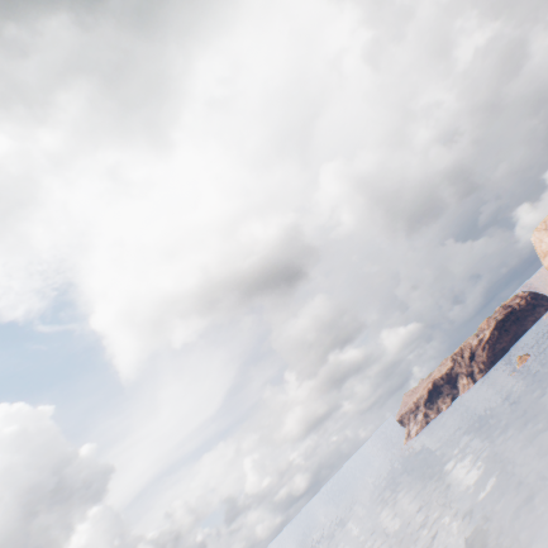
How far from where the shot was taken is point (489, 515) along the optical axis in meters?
74.4

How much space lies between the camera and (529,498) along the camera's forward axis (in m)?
67.5

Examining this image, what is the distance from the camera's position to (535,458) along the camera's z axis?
251 ft

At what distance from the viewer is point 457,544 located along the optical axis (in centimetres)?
7587

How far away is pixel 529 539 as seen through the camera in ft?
192

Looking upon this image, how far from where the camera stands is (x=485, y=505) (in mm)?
78964

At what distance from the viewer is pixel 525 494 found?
69.5 m

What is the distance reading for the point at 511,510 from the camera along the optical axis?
69091 millimetres
